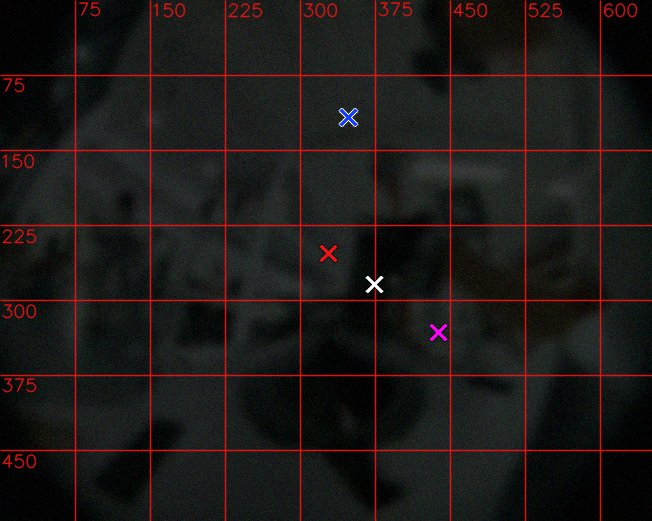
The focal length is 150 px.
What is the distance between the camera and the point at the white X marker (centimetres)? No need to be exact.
22
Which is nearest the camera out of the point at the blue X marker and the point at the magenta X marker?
point at the blue X marker
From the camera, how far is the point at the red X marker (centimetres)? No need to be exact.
233
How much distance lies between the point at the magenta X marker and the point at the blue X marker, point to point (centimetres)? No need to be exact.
534
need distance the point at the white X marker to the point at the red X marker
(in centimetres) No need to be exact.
211
